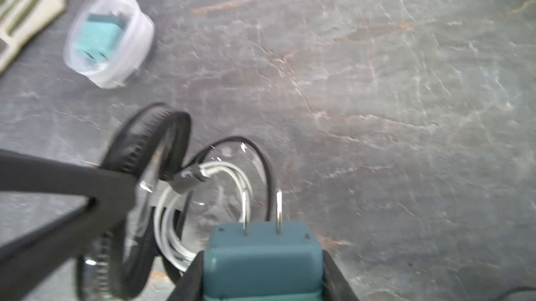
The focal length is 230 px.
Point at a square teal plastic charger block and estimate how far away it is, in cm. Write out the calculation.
Location: (263, 268)
Endpoints: (203, 283), (322, 283)
Apparent span = 322 − 203 = 119 px
Actual span ≈ 3.8 cm
Distance from the camera = focal length × actual span / apparent span = 230 × 3.8 / 119 = 7.3 cm
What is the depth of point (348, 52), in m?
0.227
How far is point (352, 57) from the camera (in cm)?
22.4
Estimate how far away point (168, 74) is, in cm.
25.5
